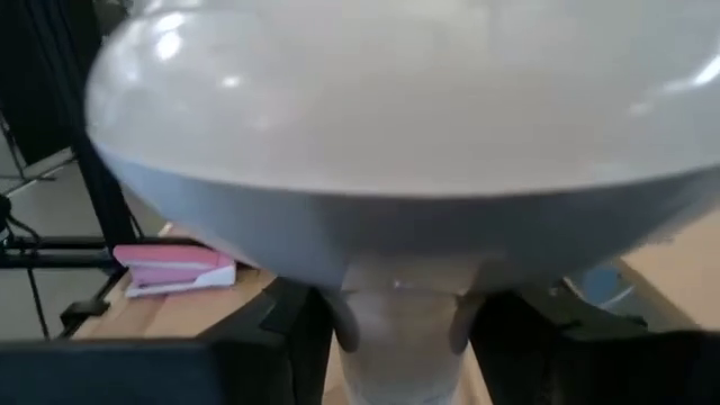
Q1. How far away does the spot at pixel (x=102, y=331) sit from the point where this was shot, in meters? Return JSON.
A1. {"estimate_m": 0.511}

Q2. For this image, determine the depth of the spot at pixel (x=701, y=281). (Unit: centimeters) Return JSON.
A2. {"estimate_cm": 52.2}

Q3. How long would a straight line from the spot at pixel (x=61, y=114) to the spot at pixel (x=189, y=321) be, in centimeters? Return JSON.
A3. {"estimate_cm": 35.2}

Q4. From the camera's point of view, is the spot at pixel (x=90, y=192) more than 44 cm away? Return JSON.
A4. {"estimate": true}

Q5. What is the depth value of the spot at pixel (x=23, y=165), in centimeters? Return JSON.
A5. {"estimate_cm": 310.4}

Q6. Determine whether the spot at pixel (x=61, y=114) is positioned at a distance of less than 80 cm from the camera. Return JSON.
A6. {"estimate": true}

